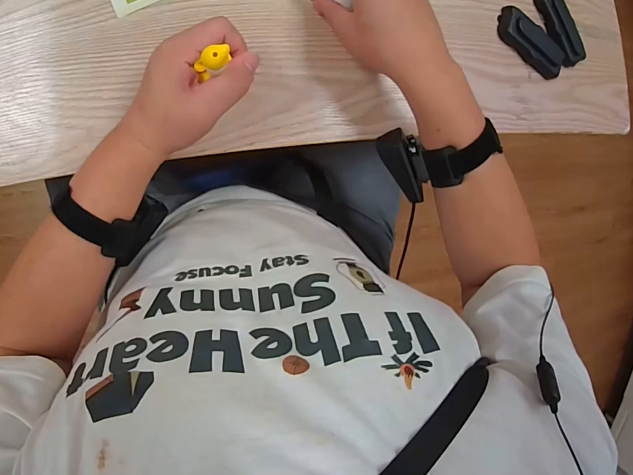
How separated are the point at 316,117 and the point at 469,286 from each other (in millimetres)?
230

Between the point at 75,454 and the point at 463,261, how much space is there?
35.7 centimetres

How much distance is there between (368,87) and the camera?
401 mm

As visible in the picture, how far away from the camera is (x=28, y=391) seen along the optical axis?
217 mm

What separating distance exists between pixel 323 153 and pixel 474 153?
31.7cm

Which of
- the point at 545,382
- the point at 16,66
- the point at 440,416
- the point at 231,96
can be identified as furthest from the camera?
the point at 16,66

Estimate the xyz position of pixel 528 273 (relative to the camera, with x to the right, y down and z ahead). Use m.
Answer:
(0.194, 0.032, 0.338)

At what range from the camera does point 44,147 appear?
0.328 meters

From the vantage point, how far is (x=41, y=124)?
323 millimetres

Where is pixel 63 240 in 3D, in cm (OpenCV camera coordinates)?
(-19.2, 0.3, 27.2)

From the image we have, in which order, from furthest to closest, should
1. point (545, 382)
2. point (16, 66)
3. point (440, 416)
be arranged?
1. point (16, 66)
2. point (545, 382)
3. point (440, 416)

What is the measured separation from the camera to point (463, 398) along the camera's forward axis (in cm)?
21.7

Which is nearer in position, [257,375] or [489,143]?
[257,375]

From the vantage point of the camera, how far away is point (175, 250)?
32.7cm

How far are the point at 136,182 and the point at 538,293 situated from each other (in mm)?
352

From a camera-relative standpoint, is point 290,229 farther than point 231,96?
Yes

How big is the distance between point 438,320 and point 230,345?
14.1cm

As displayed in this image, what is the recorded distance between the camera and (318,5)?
1.126 feet

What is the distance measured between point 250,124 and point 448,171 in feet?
0.618

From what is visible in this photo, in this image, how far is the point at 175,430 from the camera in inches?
6.87

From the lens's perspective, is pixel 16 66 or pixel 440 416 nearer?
pixel 440 416

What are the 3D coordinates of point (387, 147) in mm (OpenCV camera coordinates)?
(66, -81, 368)

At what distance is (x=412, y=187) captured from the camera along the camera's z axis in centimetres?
38.5
